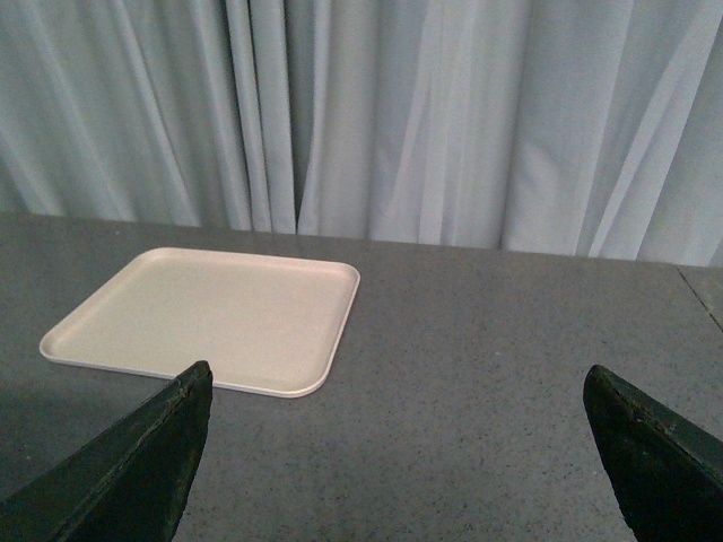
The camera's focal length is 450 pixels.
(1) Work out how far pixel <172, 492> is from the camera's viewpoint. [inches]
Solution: 3.2 in
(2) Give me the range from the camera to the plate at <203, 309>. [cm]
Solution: 53.3 cm
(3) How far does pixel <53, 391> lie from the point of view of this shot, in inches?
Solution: 16.7 in
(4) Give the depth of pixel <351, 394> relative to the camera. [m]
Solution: 0.417 m
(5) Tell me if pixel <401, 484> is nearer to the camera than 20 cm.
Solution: nope
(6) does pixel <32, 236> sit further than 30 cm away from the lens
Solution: yep
